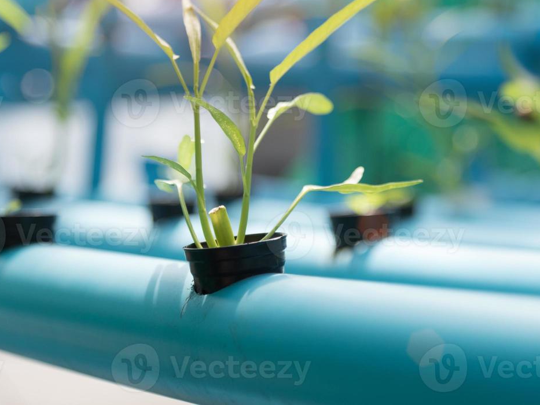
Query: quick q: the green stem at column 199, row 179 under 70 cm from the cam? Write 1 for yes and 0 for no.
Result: 1
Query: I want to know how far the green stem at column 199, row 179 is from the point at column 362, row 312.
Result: approx. 10.8 cm
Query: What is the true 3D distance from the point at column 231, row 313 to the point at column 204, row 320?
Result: approx. 1.5 cm
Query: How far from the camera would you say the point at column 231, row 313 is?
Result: approx. 32.7 cm
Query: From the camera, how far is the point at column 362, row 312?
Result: approx. 30.5 cm
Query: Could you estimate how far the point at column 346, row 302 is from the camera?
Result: approx. 31.4 cm
